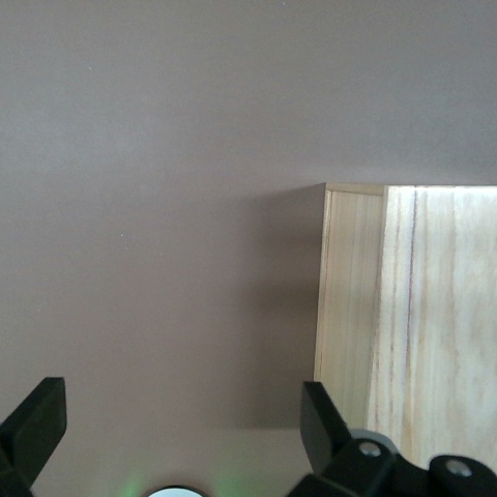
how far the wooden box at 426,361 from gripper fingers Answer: 0.364 metres
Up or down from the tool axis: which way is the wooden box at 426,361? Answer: down
